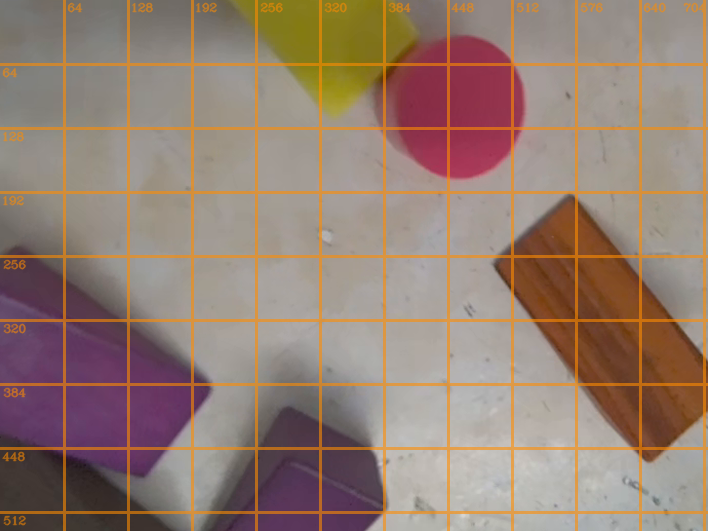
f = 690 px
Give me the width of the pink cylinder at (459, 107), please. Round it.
3 cm.

